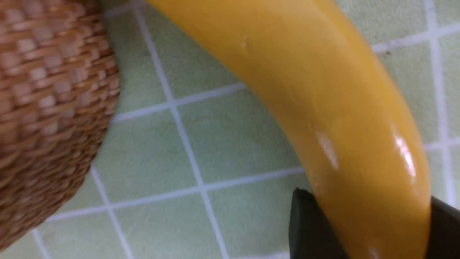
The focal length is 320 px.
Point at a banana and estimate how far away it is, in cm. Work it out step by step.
Pixel: (323, 108)
Opposite edges: (283, 131), (376, 57)
Size in pixels = √((376 - 283)² + (131 - 57)²) = 119 px
True size ≈ 3.1 cm
Distance from the camera = focal length × true size / size in pixels = 320 × 3.1 / 119 = 8.3 cm
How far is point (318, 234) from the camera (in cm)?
8.9
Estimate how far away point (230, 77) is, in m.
0.124
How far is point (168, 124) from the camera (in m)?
0.134
